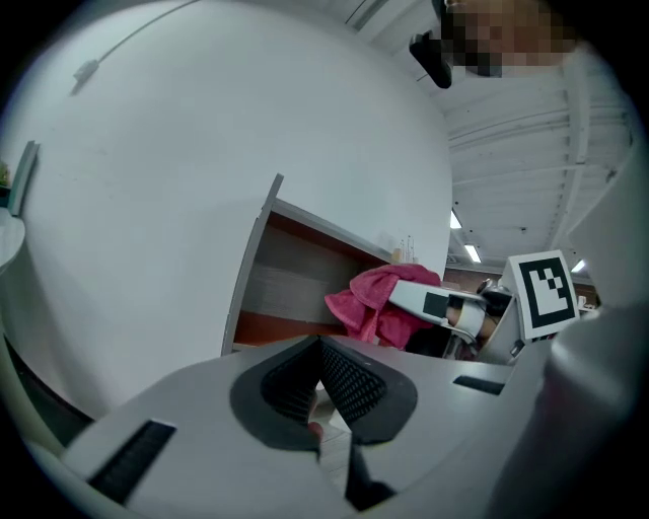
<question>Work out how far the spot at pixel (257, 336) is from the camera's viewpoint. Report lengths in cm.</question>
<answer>Around 23.9cm</answer>
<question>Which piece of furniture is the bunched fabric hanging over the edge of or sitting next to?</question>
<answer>an open drawer or cabinet</answer>
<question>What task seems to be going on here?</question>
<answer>moving a cloth at an open drawer or cabinet</answer>
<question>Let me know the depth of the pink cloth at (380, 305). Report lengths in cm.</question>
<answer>Around 14.8cm</answer>
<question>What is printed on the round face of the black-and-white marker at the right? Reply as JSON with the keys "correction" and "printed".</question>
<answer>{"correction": "the marker's face is square, not round", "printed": "a blocky black-and-white pattern"}</answer>
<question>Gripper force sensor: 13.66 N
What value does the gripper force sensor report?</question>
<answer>The gripper force sensor reports 13.66 N.</answer>
